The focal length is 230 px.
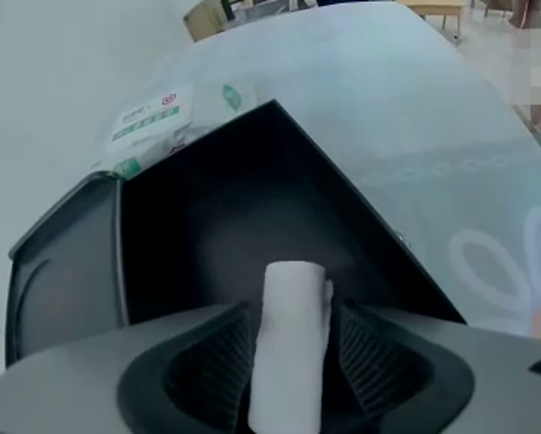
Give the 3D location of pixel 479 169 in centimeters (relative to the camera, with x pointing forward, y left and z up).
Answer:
(13.3, -16.1, 3.3)

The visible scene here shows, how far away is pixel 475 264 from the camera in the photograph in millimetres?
111

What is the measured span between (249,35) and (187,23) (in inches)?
35.86

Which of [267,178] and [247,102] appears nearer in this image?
[267,178]

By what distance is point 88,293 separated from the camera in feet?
0.36

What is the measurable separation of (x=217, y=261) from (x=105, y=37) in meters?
0.80

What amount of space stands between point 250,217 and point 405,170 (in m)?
0.12

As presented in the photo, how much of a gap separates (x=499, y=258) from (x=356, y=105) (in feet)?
0.58

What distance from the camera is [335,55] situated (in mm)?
249

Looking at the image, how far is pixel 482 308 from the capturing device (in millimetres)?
100

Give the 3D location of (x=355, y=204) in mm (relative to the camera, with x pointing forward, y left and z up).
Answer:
(105, -41, 6)

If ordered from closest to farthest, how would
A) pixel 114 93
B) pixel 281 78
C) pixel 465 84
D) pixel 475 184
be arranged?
pixel 475 184, pixel 465 84, pixel 281 78, pixel 114 93

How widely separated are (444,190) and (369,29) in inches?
11.91

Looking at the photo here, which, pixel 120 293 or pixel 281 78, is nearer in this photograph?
pixel 120 293

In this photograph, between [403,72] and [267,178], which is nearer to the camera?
[267,178]

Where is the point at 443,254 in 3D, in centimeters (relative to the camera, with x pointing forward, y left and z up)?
(12.1, -10.7, -2.6)

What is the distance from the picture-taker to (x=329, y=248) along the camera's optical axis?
0.14m

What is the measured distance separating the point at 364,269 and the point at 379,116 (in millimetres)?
142

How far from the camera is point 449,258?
11.9 cm

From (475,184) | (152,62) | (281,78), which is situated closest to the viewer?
(475,184)

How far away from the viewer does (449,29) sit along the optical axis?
4.029 feet

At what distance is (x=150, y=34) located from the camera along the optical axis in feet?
2.21

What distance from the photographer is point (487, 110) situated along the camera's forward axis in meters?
0.15
